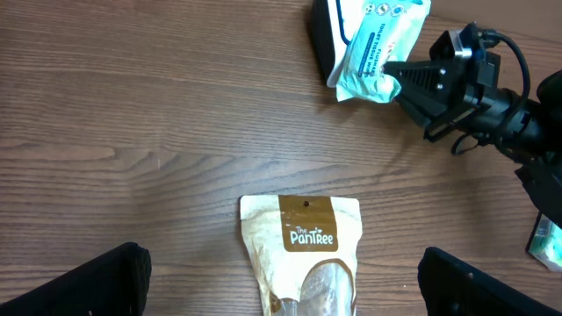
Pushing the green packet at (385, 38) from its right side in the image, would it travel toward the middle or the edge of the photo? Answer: the middle
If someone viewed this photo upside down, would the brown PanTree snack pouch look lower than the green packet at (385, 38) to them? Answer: no
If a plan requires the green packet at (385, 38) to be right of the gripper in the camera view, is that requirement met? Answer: yes
